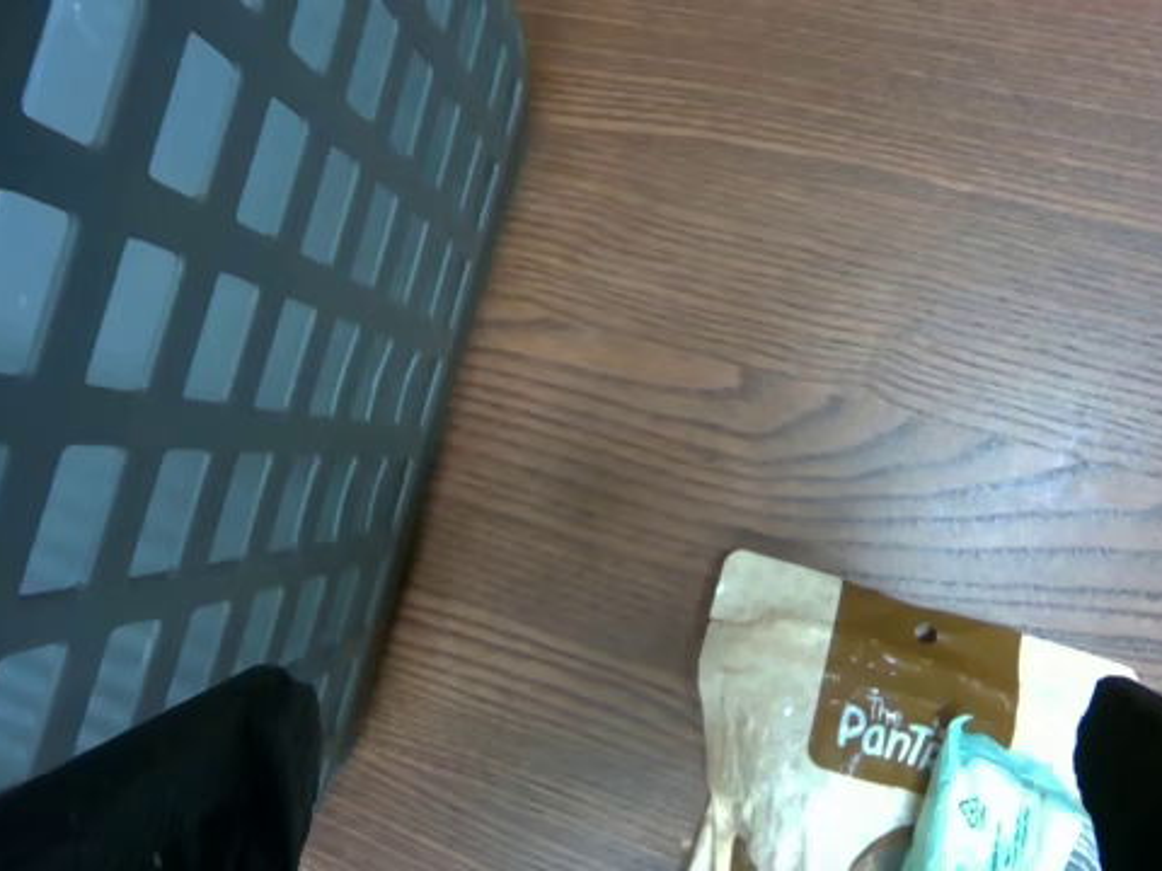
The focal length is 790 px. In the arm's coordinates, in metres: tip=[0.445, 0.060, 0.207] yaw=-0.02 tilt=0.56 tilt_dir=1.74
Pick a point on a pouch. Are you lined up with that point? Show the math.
Pouch: at (879, 705)
Going straight down, the gripper lands at: (746, 580)
Offset right in the picture ≈ 0.046 m
Offset up in the picture ≈ -0.040 m
Picture right, in the arm's axes = (cos(yaw), sin(yaw)) = (cos(-0.02), sin(-0.02)) = (1.000, -0.020)
Picture up, in the arm's axes = (-sin(yaw), cos(yaw)) = (0.020, 1.000)
Move = offset right × picture right + offset up × picture up = 0.046 × (1.000, -0.020) + (-0.040) × (0.020, 1.000) = (0.045, -0.041) m
Target = tip + move = (0.445, 0.060) + (0.045, -0.041) = (0.490, 0.019) m
Distance to move = √(0.045² + (-0.041)²) = 0.061 m
Lined up (within 0.02 m)? 0.061 ≥ 0.02, so no
